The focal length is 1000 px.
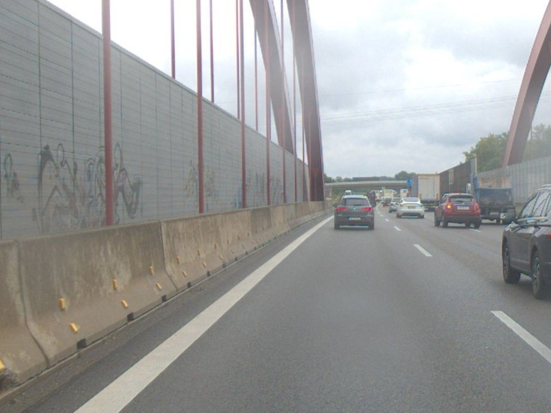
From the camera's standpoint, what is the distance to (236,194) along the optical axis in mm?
43755

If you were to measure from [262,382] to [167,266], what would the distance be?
6273 mm

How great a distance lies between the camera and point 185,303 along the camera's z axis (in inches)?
549

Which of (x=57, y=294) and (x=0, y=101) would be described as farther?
(x=0, y=101)

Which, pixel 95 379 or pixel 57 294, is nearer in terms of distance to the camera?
pixel 95 379

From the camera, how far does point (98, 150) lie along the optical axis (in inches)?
833

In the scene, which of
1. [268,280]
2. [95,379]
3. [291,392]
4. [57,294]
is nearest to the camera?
[291,392]

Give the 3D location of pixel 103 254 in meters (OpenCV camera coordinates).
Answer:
(-1.80, 0.48, 10.78)

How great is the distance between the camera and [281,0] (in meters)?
56.8

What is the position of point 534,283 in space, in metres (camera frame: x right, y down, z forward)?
(4.22, 1.20, 16.04)

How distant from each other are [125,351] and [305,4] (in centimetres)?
6201

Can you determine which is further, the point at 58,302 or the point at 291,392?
the point at 58,302

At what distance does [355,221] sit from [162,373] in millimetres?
32460

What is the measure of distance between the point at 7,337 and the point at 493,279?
11.6 metres

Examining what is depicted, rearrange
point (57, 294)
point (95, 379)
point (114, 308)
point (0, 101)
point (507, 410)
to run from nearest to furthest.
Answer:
point (507, 410)
point (95, 379)
point (57, 294)
point (114, 308)
point (0, 101)

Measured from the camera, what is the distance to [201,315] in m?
12.3

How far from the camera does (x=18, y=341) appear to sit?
784 centimetres

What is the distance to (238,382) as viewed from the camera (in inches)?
319

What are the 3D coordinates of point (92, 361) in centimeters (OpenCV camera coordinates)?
(-164, 134, 927)

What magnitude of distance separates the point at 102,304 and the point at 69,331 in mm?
1443

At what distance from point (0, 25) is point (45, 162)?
2.88 m

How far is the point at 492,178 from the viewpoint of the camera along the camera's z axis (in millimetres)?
55390

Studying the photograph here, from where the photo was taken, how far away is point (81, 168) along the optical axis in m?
19.9
